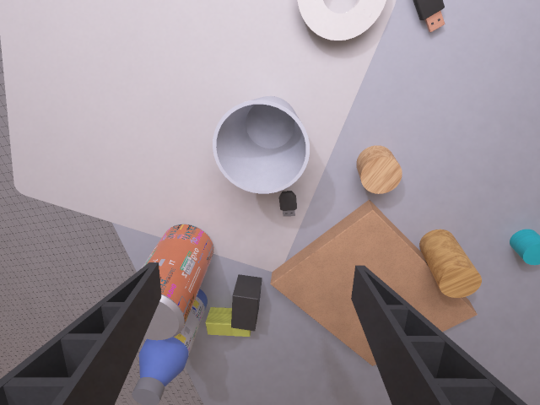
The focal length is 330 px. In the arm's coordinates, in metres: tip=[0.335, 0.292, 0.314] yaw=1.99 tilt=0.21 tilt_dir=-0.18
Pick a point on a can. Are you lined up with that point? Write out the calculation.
Can: pixel (178, 277)
Going straight down, the gripper lands at: (287, 127)
Error right in the image ~ -0.096 m
Error up in the image ~ -0.134 m
Image right, in the arm's axes = (cos(yaw), sin(yaw)) = (cos(1.99), sin(1.99)) = (-0.407, 0.913)
Image up, in the arm's axes = (-sin(yaw), cos(yaw)) = (-0.913, -0.407)
Move = error right * image right + error up * image up = -0.096 * (-0.407, 0.913) + (-0.134) * (-0.913, -0.407) = (0.161, -0.033) m
Goal = tip + move = (0.335, 0.292) + (0.161, -0.033) = (0.496, 0.259) m
Length of the move = sqrt(0.161**2 + (-0.033)**2) = 0.164 m
Lined up (within 0.02 m)? 0.164 >= 0.02, so no
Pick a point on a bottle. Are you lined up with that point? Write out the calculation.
Bottle: pixel (167, 357)
Going straight down, the gripper lands at: (287, 127)
Error right in the image ~ -0.112 m
Error up in the image ~ -0.236 m
Image right, in the arm's axes = (cos(yaw), sin(yaw)) = (cos(1.99), sin(1.99)) = (-0.407, 0.913)
Image up, in the arm's axes = (-sin(yaw), cos(yaw)) = (-0.913, -0.407)
Move = error right * image right + error up * image up = -0.112 * (-0.407, 0.913) + (-0.236) * (-0.913, -0.407) = (0.261, -0.006) m
Goal = tip + move = (0.335, 0.292) + (0.261, -0.006) = (0.596, 0.286) m
Length of the move = sqrt(0.261**2 + (-0.006)**2) = 0.261 m
Lined up (within 0.02 m)? 0.261 >= 0.02, so no
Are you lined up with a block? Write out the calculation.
Block: pixel (245, 302)
Going straight down, the gripper lands at: (287, 127)
Error right in the image ~ -0.036 m
Error up in the image ~ -0.211 m
Image right, in the arm's axes = (cos(yaw), sin(yaw)) = (cos(1.99), sin(1.99)) = (-0.407, 0.913)
Image up, in the arm's axes = (-sin(yaw), cos(yaw)) = (-0.913, -0.407)
Move = error right * image right + error up * image up = -0.036 * (-0.407, 0.913) + (-0.211) * (-0.913, -0.407) = (0.207, 0.053) m
Goal = tip + move = (0.335, 0.292) + (0.207, 0.053) = (0.542, 0.345) m
Length of the move = sqrt(0.207**2 + 0.053**2) = 0.214 m
Lined up (within 0.02 m)? 0.214 >= 0.02, so no
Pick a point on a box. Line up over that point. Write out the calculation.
Box: pixel (375, 249)
Going straight down, the gripper lands at: (287, 127)
Error right in the image ~ 0.108 m
Error up in the image ~ -0.125 m
Image right, in the arm's axes = (cos(yaw), sin(yaw)) = (cos(1.99), sin(1.99)) = (-0.407, 0.913)
Image up, in the arm's axes = (-sin(yaw), cos(yaw)) = (-0.913, -0.407)
Move = error right * image right + error up * image up = 0.108 * (-0.407, 0.913) + (-0.125) * (-0.913, -0.407) = (0.070, 0.149) m
Goal = tip + move = (0.335, 0.292) + (0.070, 0.149) = (0.405, 0.441) m
Length of the move = sqrt(0.070**2 + 0.149**2) = 0.165 m
Already lined up (within 0.02 m)? 0.165 >= 0.02, so no
